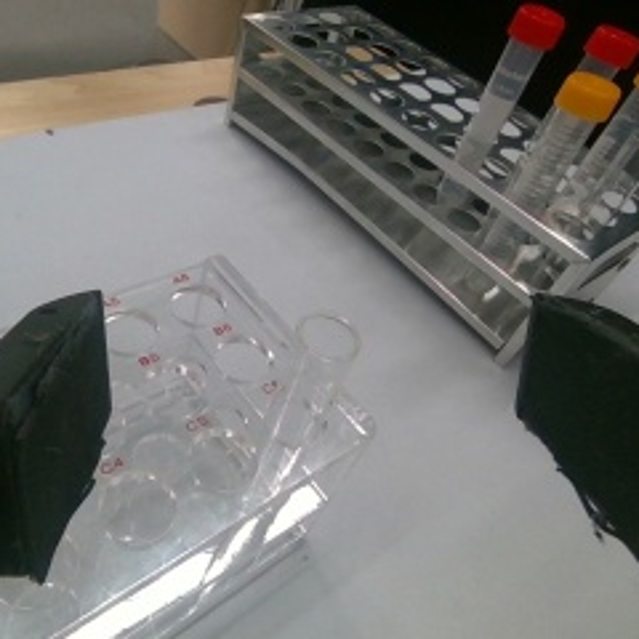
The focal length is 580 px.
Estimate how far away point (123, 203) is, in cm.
31.9
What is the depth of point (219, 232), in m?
0.318
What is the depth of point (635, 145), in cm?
25.2
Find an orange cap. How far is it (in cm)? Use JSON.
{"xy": [587, 99], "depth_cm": 22.1}
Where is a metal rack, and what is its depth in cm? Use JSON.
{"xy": [352, 99], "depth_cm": 30.7}
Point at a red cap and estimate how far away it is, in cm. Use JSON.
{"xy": [536, 27], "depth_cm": 24.8}
